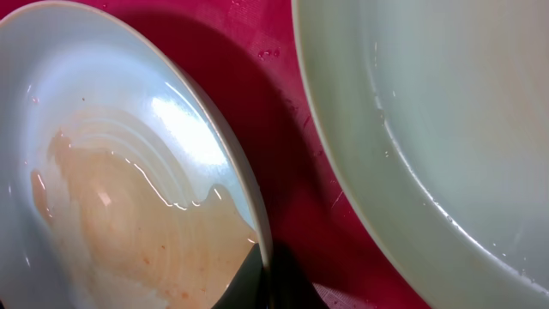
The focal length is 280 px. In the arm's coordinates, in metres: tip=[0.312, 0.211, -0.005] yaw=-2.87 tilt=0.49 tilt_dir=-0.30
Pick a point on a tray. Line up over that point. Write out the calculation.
Tray: at (283, 112)
Spot straight below the gripper: (276, 249)
Error right in the picture: about 0.000 m
Error up in the picture: about 0.048 m
Picture right, in the arm's axes = (cos(yaw), sin(yaw)) = (cos(-2.87), sin(-2.87)) = (-0.963, -0.268)
Picture up, in the arm's axes = (-sin(yaw), cos(yaw)) = (0.268, -0.963)
Move = error right * picture right + error up * picture up = 0.000 * (-0.963, -0.268) + 0.048 * (0.268, -0.963) = (0.013, -0.046) m
New position = tip + move = (0.312, 0.211) + (0.013, -0.046) = (0.325, 0.165) m
Length of the move = sqrt(0.013^2 + (-0.046)^2) = 0.048 m
Lined up to begin with (within 0.02 m)? 0.048 >= 0.02, so no
